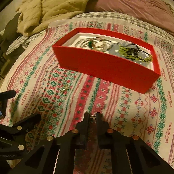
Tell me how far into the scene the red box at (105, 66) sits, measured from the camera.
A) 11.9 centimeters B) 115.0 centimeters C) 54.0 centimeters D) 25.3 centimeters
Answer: A
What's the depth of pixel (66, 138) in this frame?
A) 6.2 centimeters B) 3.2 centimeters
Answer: A
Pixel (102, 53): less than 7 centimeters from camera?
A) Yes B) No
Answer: B
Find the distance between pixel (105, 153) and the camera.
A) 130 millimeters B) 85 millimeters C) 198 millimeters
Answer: B
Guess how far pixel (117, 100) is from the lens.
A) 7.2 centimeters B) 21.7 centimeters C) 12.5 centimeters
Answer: C
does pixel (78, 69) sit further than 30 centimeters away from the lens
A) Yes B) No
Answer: B
